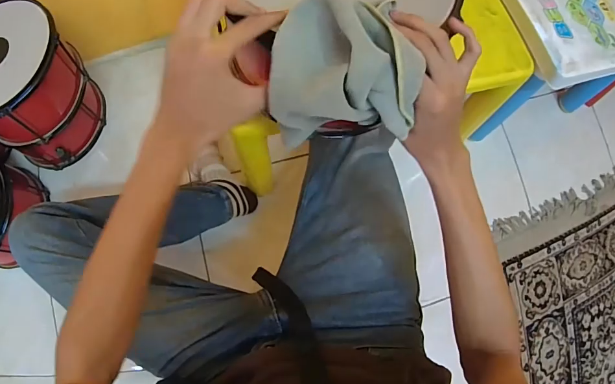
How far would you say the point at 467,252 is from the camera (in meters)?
0.368

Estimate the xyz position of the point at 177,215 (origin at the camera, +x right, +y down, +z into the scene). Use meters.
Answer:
(-0.234, 0.045, 0.694)

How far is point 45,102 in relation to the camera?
24.89 inches

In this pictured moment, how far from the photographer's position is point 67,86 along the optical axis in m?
0.674

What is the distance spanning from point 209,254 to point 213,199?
6.36 inches

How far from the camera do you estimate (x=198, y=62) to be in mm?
281

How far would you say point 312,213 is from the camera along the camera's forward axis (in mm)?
603

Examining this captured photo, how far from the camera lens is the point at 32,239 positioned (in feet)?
1.565

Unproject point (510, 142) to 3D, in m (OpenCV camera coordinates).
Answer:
(0.527, -0.114, 0.925)

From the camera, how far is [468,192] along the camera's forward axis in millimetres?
363

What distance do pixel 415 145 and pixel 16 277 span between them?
0.931m

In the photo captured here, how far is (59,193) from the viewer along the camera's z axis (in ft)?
2.714

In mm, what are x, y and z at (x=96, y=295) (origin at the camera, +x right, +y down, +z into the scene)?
(-176, 93, 300)

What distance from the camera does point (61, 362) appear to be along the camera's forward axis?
0.950 feet
